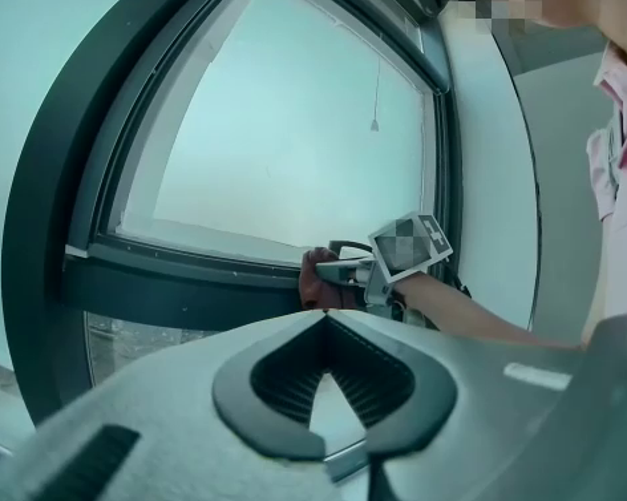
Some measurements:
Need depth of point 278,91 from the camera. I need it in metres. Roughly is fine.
0.34 m.
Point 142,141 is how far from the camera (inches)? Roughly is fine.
9 in.
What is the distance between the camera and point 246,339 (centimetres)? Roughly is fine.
8 cm.
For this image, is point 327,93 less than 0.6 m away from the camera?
Yes.
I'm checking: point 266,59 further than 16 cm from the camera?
Yes.
